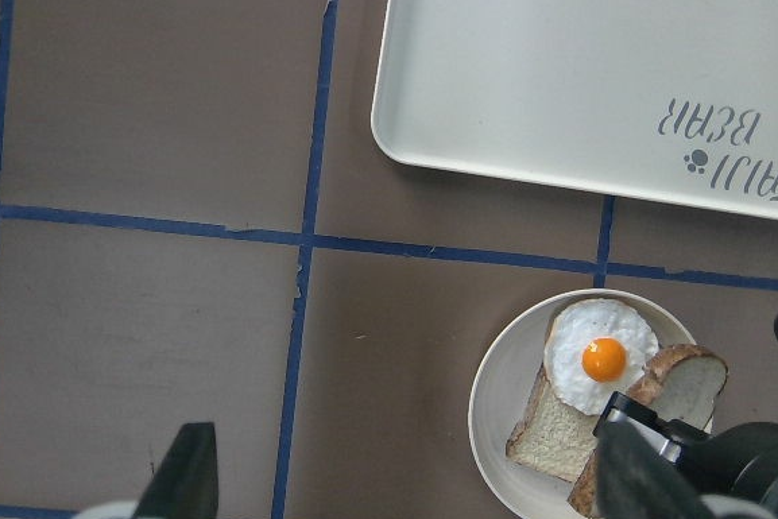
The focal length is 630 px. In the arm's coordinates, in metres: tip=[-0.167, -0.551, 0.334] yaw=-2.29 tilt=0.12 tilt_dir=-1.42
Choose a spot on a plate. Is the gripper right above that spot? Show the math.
Plate: at (535, 495)
Where the gripper would land: (340, 276)
Error right in the image ≈ 0.155 m
Error up in the image ≈ -0.183 m
Image right, in the arm's axes = (cos(yaw), sin(yaw)) = (cos(-2.29), sin(-2.29)) = (-0.659, -0.752)
Image up, in the arm's axes = (-sin(yaw), cos(yaw)) = (0.752, -0.659)
Move = error right × image right + error up × image up = 0.155 × (-0.659, -0.752) + (-0.183) × (0.752, -0.659) = (-0.240, 0.004) m
New position = tip + move = (-0.167, -0.551) + (-0.240, 0.004) = (-0.407, -0.547) m
Distance to move = √((-0.240)² + 0.004²) = 0.240 m
Lined up (within 0.02 m)? 0.240 ≥ 0.02, so no
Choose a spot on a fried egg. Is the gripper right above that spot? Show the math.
Fried egg: at (599, 347)
Where the gripper would land: (340, 276)
Error right in the image ≈ 0.196 m
Error up in the image ≈ -0.056 m
Image right, in the arm's axes = (cos(yaw), sin(yaw)) = (cos(-2.29), sin(-2.29)) = (-0.659, -0.752)
Image up, in the arm's axes = (-sin(yaw), cos(yaw)) = (0.752, -0.659)
Move = error right × image right + error up × image up = 0.196 × (-0.659, -0.752) + (-0.056) × (0.752, -0.659) = (-0.171, -0.110) m
New position = tip + move = (-0.167, -0.551) + (-0.171, -0.110) = (-0.338, -0.661) m
Distance to move = √((-0.171)² + (-0.110)²) = 0.203 m
Lined up (within 0.02 m)? 0.203 ≥ 0.02, so no
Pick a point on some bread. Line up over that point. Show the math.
Bread: at (680, 386)
Where the gripper would land: (340, 276)
Error right in the image ≈ 0.226 m
Error up in the image ≈ -0.071 m
Image right, in the arm's axes = (cos(yaw), sin(yaw)) = (cos(-2.29), sin(-2.29)) = (-0.659, -0.752)
Image up, in the arm's axes = (-sin(yaw), cos(yaw)) = (0.752, -0.659)
Move = error right × image right + error up × image up = 0.226 × (-0.659, -0.752) + (-0.071) × (0.752, -0.659) = (-0.202, -0.123) m
New position = tip + move = (-0.167, -0.551) + (-0.202, -0.123) = (-0.369, -0.674) m
Distance to move = √((-0.202)² + (-0.123)²) = 0.237 m
Lined up before moving (within 0.02 m)? 0.237 ≥ 0.02, so no
